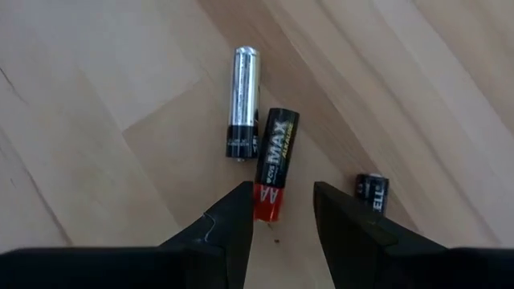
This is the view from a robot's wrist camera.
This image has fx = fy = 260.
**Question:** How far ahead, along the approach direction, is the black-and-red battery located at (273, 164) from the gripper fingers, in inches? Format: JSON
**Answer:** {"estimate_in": 0.3}

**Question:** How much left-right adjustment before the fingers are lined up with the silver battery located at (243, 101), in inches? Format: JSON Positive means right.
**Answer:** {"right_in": -0.7}

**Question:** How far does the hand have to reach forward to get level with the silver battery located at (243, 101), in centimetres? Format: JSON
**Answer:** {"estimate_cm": 2.0}

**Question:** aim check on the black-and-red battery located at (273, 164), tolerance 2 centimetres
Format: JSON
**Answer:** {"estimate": true}

